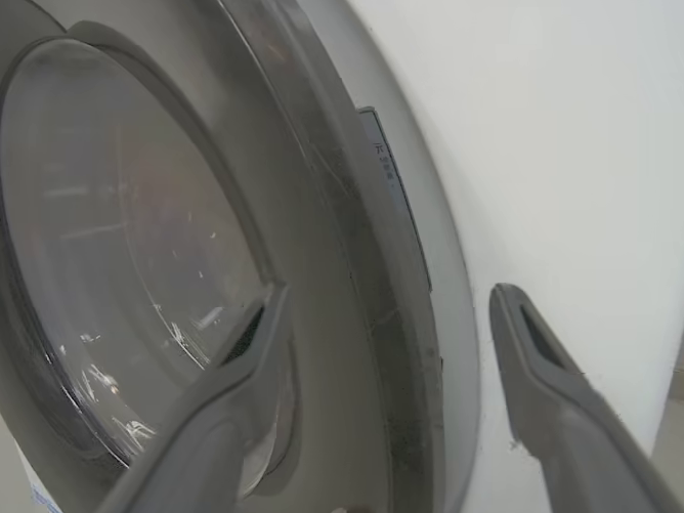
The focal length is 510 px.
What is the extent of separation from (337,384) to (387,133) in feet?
0.248

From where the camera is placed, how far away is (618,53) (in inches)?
4.72

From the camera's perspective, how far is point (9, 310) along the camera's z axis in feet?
1.297

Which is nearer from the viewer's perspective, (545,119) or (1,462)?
(545,119)

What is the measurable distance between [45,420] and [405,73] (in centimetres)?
40.4

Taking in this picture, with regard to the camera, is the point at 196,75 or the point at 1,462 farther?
the point at 1,462

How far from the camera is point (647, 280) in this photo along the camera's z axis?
0.134m

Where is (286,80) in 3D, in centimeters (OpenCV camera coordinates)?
(-1.4, -4.3, 12.0)

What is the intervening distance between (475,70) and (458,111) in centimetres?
1.3

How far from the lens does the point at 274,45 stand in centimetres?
12.0

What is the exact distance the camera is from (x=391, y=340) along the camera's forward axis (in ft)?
0.438

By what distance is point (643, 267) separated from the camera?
0.437ft

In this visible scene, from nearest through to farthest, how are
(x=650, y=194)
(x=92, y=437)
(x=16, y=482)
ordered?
(x=650, y=194)
(x=92, y=437)
(x=16, y=482)

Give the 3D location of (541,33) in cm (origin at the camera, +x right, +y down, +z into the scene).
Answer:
(5.4, -6.1, 12.9)

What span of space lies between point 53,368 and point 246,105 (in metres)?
0.367

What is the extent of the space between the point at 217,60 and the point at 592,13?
10.0cm

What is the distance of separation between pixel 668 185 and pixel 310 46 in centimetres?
9.9

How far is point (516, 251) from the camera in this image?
15.4 cm

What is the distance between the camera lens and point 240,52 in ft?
0.408

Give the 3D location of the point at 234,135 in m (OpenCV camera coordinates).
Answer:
(-0.030, -0.034, 0.140)

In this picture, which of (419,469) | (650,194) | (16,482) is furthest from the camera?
(16,482)

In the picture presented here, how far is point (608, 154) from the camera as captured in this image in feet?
0.423
